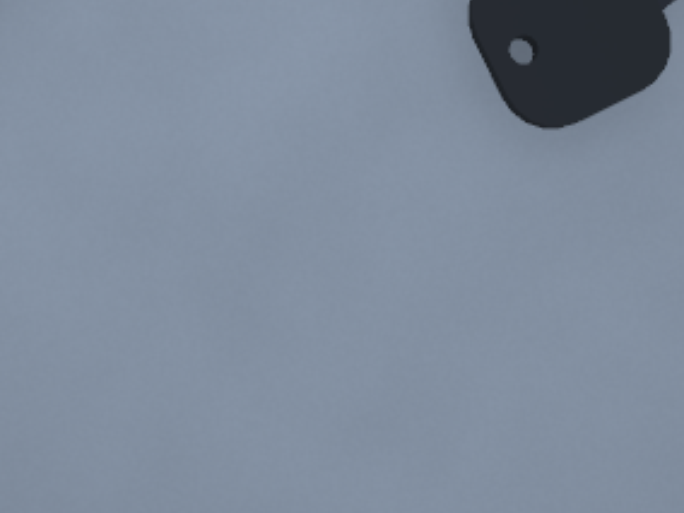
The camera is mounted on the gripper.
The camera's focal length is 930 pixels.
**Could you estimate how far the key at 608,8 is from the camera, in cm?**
approximately 13cm

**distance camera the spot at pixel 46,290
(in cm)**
approximately 13cm

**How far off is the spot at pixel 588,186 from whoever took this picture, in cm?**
approximately 13cm

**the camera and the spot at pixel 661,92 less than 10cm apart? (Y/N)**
N

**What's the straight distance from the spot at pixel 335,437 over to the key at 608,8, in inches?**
approximately 3in

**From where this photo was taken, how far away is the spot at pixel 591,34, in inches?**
approximately 5in

